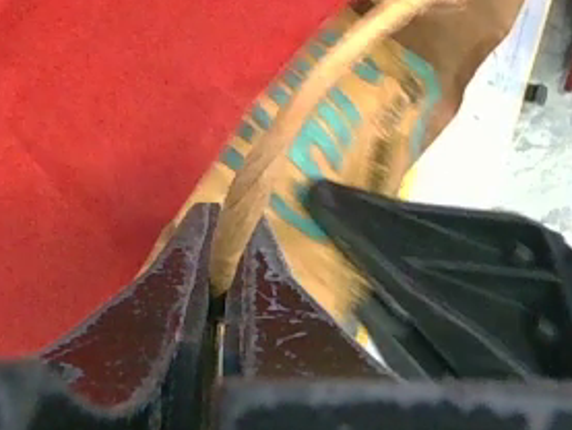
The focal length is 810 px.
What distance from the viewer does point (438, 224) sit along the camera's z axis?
0.856ft

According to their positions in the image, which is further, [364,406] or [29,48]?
[29,48]

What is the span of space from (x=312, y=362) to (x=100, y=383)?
0.020 meters

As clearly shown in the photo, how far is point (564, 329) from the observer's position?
24.3cm

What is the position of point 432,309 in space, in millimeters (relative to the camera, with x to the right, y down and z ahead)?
(41, 26, 234)

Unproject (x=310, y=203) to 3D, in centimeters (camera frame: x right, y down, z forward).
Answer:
(0.7, -0.4, 24.6)

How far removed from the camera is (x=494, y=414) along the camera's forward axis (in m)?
0.034

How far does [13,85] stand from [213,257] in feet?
0.290

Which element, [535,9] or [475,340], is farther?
[535,9]

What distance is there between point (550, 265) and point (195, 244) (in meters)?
0.167

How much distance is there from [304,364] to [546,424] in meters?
0.048

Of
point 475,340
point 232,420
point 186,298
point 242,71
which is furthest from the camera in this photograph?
point 475,340

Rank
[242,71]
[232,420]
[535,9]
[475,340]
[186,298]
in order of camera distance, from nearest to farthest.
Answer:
[232,420] < [186,298] < [242,71] < [475,340] < [535,9]

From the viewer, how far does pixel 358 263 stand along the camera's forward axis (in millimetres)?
242

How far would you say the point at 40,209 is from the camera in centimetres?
17.5

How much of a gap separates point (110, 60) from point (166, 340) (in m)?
0.102

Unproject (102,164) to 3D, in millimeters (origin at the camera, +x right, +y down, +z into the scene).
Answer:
(-39, -11, 171)

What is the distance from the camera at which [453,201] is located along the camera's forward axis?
1.655ft

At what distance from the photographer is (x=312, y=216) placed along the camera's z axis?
0.809 ft

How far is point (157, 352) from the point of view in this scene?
8.4cm

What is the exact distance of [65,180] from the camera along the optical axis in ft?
0.568

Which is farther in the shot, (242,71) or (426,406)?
(242,71)

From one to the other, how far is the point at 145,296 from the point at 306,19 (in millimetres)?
86
